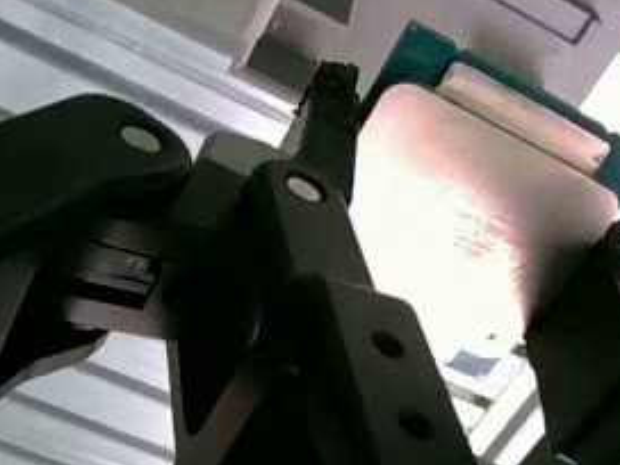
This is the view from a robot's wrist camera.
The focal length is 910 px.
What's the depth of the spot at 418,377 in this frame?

8.2 centimeters

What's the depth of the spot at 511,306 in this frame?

14.9 centimeters

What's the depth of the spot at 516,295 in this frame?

14.8 centimeters

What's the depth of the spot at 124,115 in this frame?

11.1 centimeters

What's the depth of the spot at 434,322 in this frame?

15.1 centimeters

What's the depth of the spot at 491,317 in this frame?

15.0 centimeters

